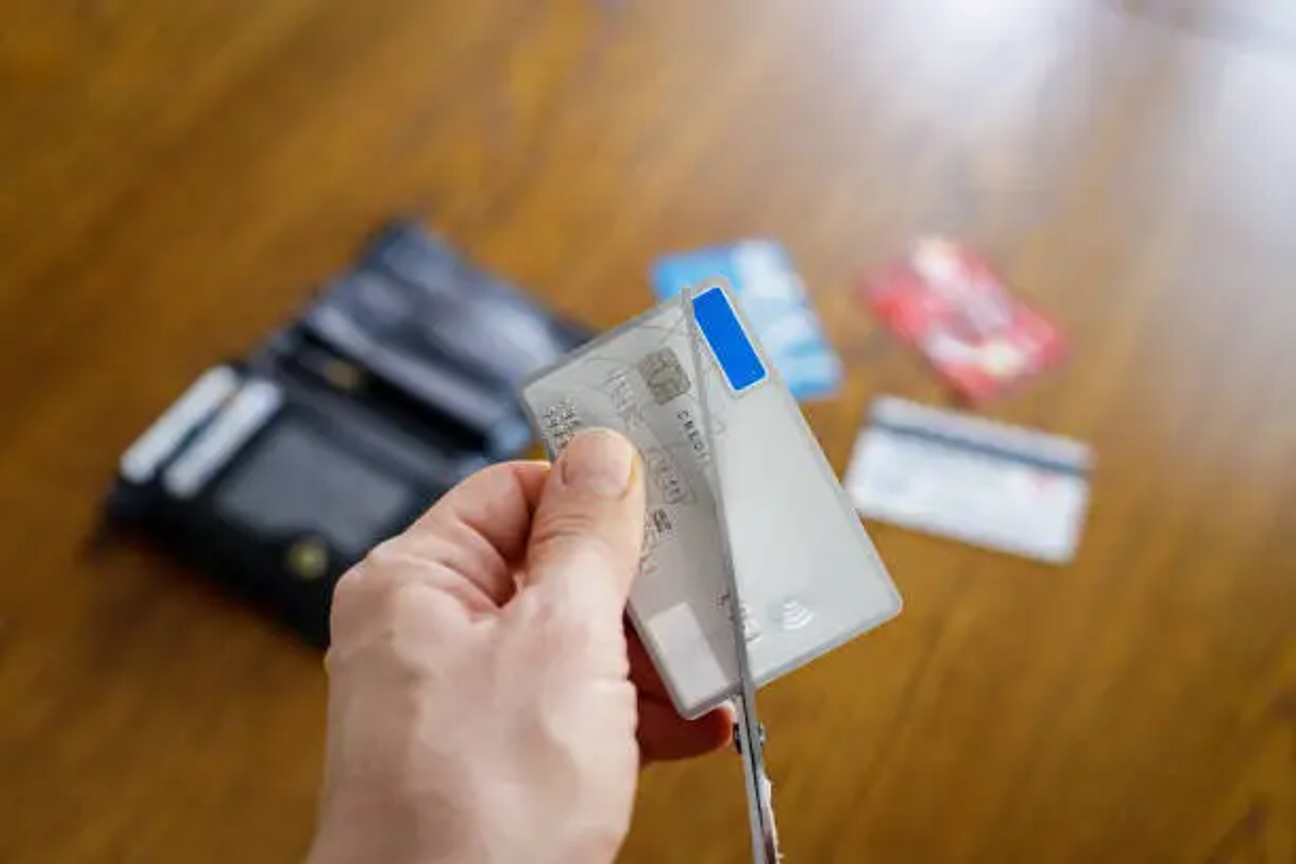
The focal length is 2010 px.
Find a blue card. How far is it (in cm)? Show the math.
Position in the image: (763, 308)
Edges: (697, 250), (839, 375)
Size in pixels = sqrt((839 - 697)^2 + (375 - 250)^2) = 189 px
Physical size ≈ 6.6 cm
Depth = focal length * physical size / size in pixels = 2010 * 6.6 / 189 = 70.2 cm
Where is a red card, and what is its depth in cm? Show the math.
Position in the image: (964, 320)
Edges: (886, 270), (1042, 371)
Size in pixels = sqrt((1042 - 886)^2 + (371 - 270)^2) = 186 px
Physical size ≈ 6.5 cm
Depth = focal length * physical size / size in pixels = 2010 * 6.5 / 186 = 70.2 cm
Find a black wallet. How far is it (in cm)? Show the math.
Position in the image: (342, 426)
Edges: (168, 545), (519, 295)
Size in pixels = sqrt((519 - 168)^2 + (545 - 295)^2) = 431 px
Physical size ≈ 14.3 cm
Depth = focal length * physical size / size in pixels = 2010 * 14.3 / 431 = 66.7 cm
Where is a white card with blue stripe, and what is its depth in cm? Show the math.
Position in the image: (763, 496)
Edges: (632, 322), (801, 661)
Size in pixels = sqrt((801 - 632)^2 + (661 - 322)^2) = 379 px
Physical size ≈ 9.4 cm
Depth = focal length * physical size / size in pixels = 2010 * 9.4 / 379 = 49.9 cm
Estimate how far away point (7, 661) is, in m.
0.624
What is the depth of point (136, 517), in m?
0.646
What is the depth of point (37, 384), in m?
0.680
